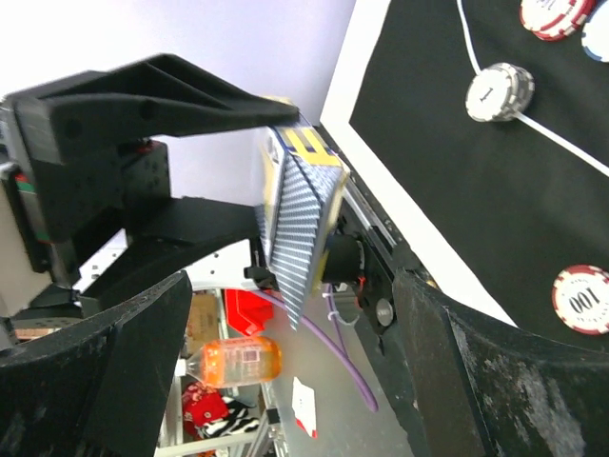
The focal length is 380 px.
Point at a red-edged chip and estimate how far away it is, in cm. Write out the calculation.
Position in the image: (580, 290)
Opposite edges: (580, 265), (580, 331)
Span in the image = 331 - 265 = 66 px
Real span ≈ 4.2 cm
Depth = focal length * real span / span in the image = 380 * 4.2 / 66 = 24.2 cm
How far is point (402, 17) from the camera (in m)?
0.41
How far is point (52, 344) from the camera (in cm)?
8.0
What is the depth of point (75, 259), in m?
0.17
